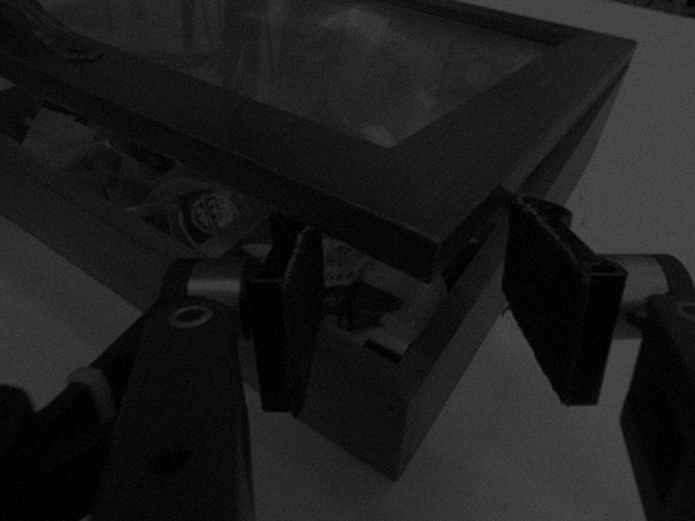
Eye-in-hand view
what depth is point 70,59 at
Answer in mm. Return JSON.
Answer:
{"value_mm": 143}
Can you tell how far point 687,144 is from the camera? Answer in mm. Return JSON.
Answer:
{"value_mm": 247}
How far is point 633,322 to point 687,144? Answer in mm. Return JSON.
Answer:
{"value_mm": 229}
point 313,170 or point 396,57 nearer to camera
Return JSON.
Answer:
{"value": "point 313,170"}
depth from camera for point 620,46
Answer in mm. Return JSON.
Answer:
{"value_mm": 194}
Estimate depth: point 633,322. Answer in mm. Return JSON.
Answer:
{"value_mm": 80}
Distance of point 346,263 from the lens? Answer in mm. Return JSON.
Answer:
{"value_mm": 125}
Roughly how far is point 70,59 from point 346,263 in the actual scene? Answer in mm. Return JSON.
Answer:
{"value_mm": 102}
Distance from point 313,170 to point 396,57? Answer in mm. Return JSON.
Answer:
{"value_mm": 130}
